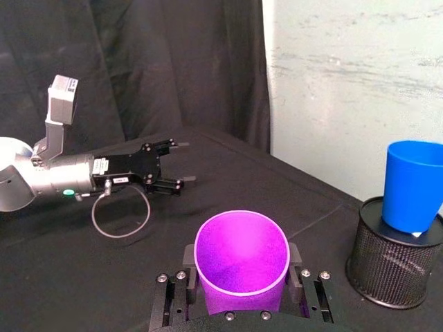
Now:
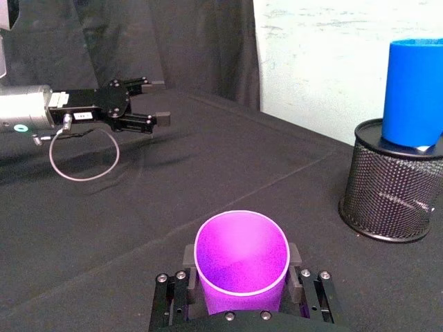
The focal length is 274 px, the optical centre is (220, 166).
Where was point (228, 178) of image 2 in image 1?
hidden
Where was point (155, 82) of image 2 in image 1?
[181, 144]
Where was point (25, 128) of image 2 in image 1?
[72, 192]
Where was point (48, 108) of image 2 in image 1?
[92, 176]
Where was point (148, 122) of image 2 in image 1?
[177, 187]
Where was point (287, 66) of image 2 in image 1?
[297, 104]
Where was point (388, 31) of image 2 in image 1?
[392, 84]
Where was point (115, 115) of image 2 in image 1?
[149, 182]
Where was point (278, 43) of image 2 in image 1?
[288, 83]
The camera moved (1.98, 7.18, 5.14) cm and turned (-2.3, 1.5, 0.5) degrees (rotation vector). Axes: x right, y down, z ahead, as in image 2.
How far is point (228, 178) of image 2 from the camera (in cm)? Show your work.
Same point in image 1: hidden, so can't triangulate
Depth by eye ≈ 38.9 cm
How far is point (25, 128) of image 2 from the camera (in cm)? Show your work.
Same point in image 1: (72, 192)
Lens distortion: small
Without the rotation = (72, 192) rotated by (2.3, -1.5, -0.5) degrees = (63, 183)
Parallax in y = 183 - 128 = 55 px
Pixels from centre = 183 - 166 = 17 px
Depth = (focal length * move down - pixels from centre * move ahead) / parallax = (274 * 7.18 - 17 * 5.14) / 55 = (1967.32 - 87.38) / 55 = 1879.94 / 55 = 34.2 cm
